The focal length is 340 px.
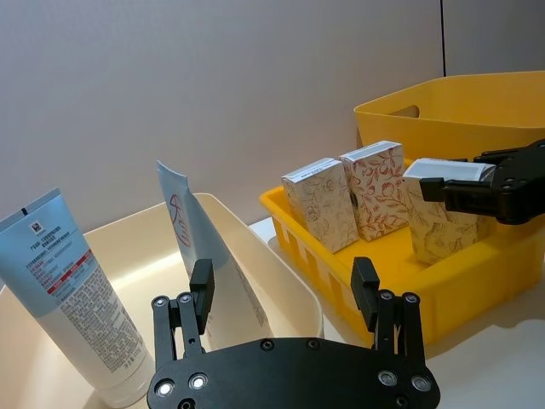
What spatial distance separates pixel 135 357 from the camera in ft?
0.890

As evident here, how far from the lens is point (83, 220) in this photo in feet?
1.424

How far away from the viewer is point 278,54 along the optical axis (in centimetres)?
45.7

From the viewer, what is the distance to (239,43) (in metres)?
0.434

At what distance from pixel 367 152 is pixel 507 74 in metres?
0.274

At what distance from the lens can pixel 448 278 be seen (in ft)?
0.711

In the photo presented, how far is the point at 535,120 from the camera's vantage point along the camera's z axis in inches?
17.65

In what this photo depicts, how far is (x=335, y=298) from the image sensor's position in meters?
0.289

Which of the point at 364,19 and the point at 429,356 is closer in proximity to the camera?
the point at 429,356

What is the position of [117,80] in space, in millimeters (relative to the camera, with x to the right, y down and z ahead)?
(-185, -150, 398)

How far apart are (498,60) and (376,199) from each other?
0.444 meters

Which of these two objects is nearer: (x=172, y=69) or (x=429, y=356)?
(x=429, y=356)

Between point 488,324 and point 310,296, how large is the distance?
0.485ft

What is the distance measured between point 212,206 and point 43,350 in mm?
242

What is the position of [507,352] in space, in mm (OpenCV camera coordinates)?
(167, 103, 235)

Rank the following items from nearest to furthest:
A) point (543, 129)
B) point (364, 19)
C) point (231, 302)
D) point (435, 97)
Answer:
point (231, 302), point (543, 129), point (364, 19), point (435, 97)

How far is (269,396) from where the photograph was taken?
0.353 feet

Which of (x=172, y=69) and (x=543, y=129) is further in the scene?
(x=172, y=69)

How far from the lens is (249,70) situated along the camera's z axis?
1.476 ft

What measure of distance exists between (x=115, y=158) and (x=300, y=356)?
0.387m

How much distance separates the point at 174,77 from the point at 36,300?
0.997ft

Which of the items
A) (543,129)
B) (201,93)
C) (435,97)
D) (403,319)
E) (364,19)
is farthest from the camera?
(435,97)

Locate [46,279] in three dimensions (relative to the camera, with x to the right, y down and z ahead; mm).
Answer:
(-150, 49, 222)
